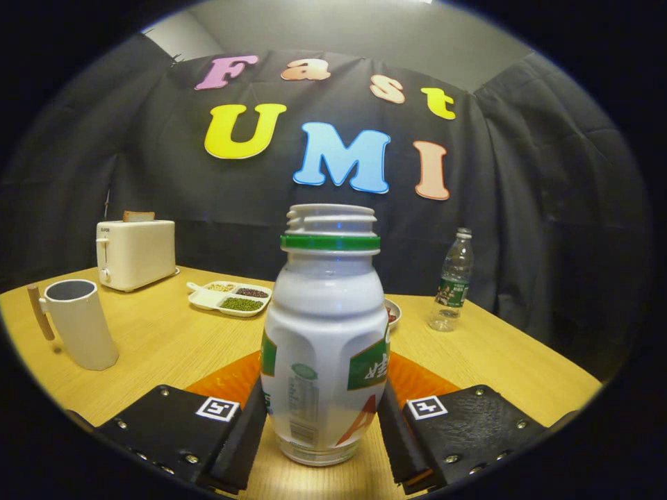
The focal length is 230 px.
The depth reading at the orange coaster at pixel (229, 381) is nine centimetres.
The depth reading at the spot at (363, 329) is eight centimetres.
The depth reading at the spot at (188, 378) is sixteen centimetres.
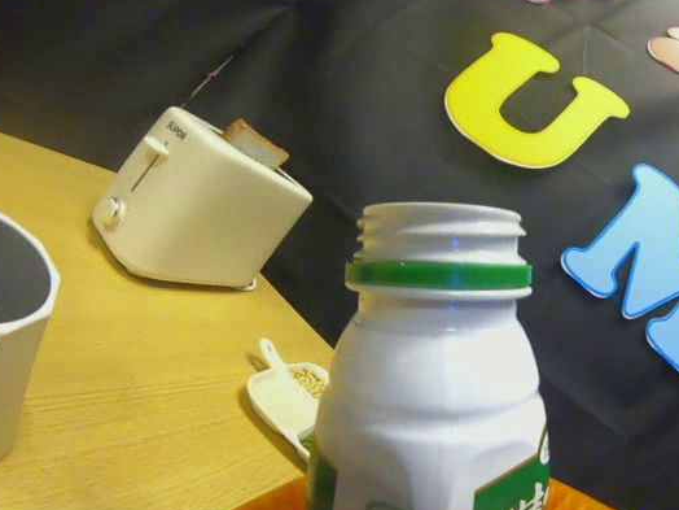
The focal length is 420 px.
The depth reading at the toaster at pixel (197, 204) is forty centimetres.
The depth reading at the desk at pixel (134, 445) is twenty-one centimetres.
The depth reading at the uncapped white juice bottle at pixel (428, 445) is seven centimetres.
